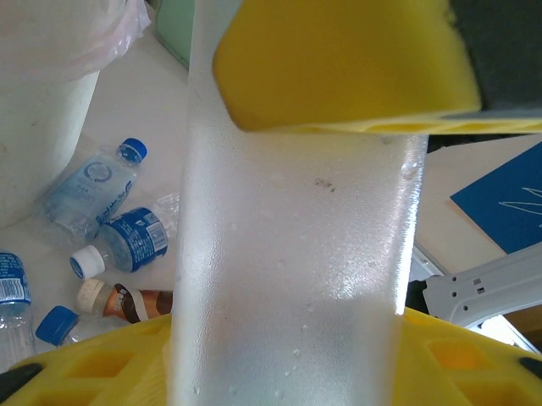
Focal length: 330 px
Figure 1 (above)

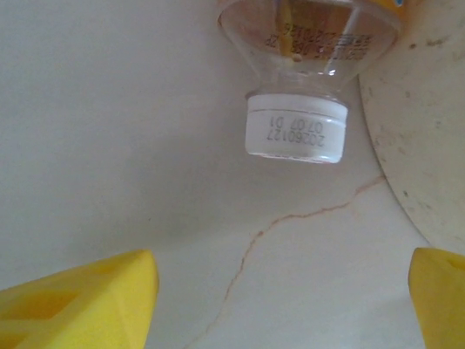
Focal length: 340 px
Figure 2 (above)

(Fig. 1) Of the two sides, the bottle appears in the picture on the left.
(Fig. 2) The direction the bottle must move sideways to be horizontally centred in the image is left.
